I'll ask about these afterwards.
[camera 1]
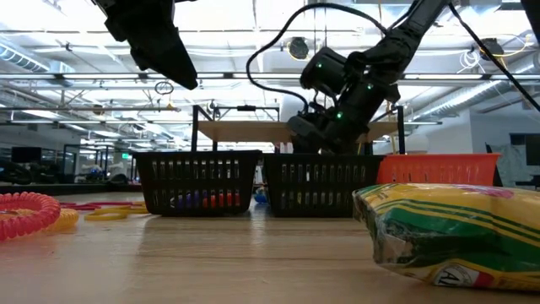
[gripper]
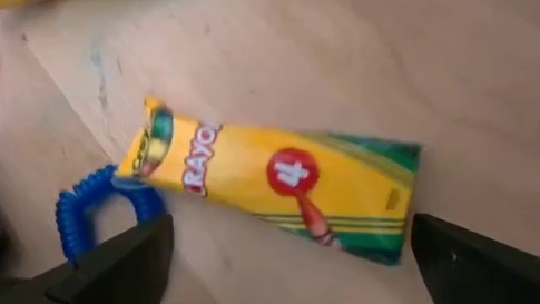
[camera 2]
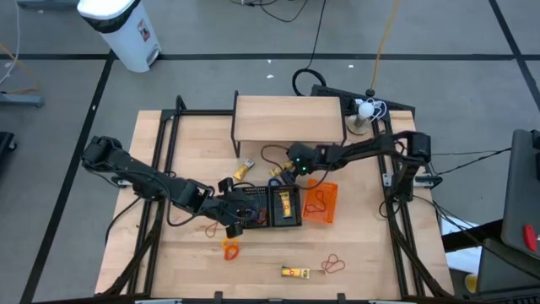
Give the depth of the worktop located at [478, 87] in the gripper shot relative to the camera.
approx. 120 mm
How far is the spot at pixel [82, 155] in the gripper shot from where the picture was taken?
approx. 154 mm
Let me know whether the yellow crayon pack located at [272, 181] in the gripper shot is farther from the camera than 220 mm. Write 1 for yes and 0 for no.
0
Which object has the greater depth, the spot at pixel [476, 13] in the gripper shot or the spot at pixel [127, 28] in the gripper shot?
the spot at pixel [127, 28] in the gripper shot
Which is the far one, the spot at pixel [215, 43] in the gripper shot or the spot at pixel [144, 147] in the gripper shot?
the spot at pixel [215, 43] in the gripper shot
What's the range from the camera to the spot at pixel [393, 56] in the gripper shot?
approx. 129 mm
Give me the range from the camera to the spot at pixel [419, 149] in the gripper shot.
approx. 106 mm
